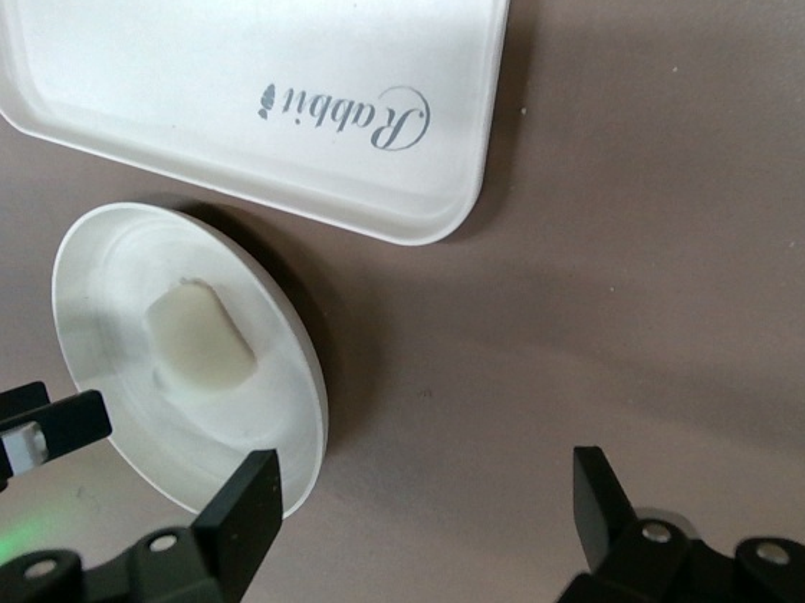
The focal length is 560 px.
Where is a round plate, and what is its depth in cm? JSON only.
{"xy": [125, 254], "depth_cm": 31.7}
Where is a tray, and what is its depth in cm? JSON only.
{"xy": [298, 65], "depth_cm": 24.3}
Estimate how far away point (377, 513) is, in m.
0.319
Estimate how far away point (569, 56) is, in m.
0.198
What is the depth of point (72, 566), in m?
0.100
